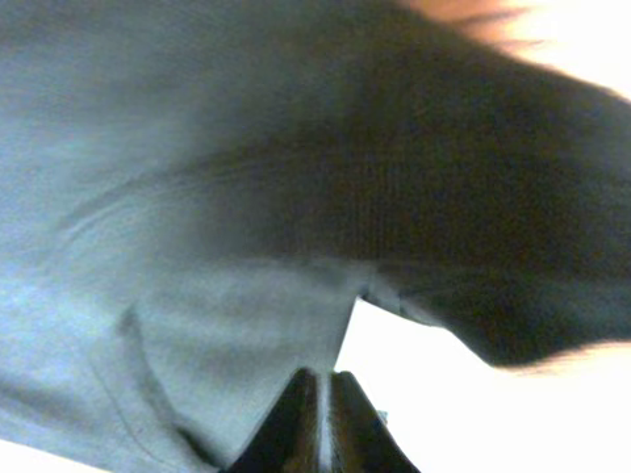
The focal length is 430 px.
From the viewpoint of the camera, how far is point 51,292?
16.3 cm

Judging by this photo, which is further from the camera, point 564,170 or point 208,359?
point 208,359

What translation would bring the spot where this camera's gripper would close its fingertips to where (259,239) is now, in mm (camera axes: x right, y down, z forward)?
(-20, -33, 49)

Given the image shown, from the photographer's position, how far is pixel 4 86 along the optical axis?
0.455ft

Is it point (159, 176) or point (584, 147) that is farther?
point (159, 176)

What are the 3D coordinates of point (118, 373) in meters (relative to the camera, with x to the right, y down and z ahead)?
(-0.078, 0.055, 0.170)

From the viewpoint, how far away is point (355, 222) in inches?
5.38

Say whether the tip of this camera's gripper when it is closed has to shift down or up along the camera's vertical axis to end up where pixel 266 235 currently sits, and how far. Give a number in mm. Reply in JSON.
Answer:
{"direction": "up", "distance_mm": 35}

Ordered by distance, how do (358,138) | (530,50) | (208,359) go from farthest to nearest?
(208,359), (358,138), (530,50)

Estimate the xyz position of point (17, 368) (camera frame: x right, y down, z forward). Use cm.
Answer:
(-12.4, 5.5, 17.8)

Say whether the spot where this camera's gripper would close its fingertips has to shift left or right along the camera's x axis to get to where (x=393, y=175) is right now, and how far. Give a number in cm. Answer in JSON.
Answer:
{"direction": "right", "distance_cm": 2.3}

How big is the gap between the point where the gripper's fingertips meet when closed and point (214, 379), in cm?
8.0

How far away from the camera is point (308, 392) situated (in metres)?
0.079

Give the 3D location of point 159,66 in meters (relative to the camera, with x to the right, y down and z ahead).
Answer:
(-0.048, -0.053, 0.132)

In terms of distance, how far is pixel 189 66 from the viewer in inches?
5.14

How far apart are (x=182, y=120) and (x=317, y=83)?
0.046 meters

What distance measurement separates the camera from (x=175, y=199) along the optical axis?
0.473 ft

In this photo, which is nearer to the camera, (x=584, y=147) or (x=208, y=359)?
(x=584, y=147)

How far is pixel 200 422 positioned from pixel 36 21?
5.91 inches

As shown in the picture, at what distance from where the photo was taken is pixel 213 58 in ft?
0.420

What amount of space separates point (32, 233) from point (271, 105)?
0.100 metres

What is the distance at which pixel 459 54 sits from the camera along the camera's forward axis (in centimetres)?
11.5

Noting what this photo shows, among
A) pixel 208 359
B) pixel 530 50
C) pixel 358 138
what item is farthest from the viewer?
pixel 208 359

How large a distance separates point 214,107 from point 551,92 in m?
0.099

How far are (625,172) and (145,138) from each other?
0.491 feet

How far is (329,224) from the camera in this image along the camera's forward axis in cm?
13.8

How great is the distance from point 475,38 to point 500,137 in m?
0.029
